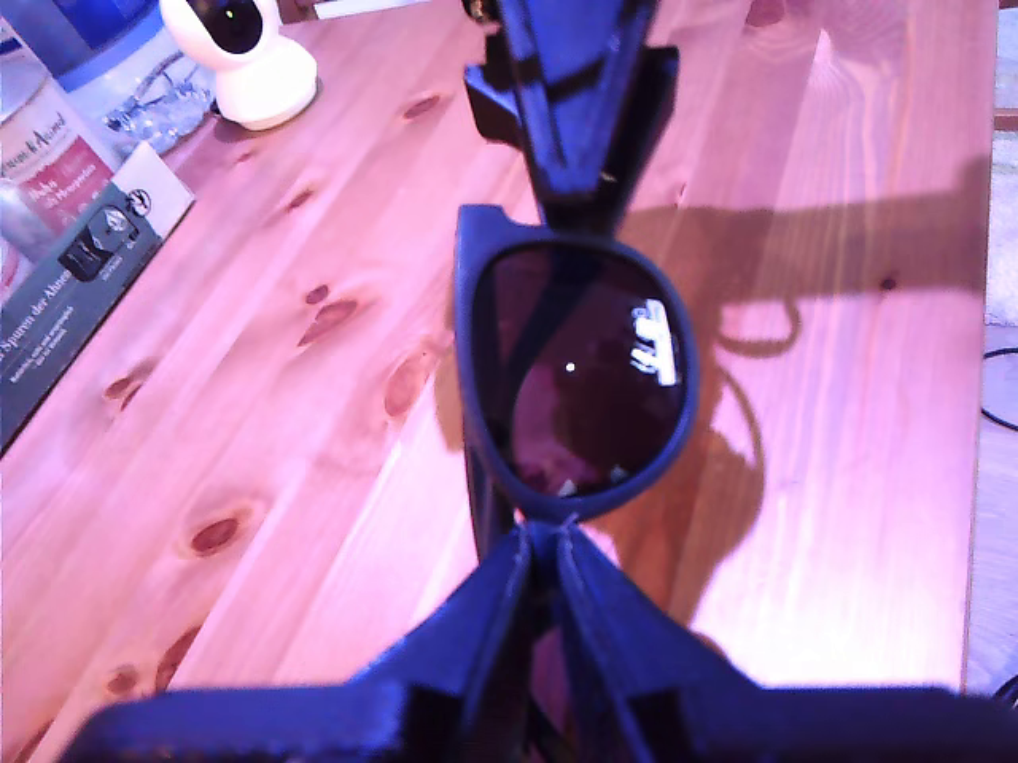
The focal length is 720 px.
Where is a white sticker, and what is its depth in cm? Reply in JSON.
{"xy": [656, 340], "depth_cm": 14.2}
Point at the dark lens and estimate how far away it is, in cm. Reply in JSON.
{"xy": [573, 366], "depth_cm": 13.8}
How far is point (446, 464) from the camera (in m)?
0.313
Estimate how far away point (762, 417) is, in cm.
27.7
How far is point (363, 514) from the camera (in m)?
0.311
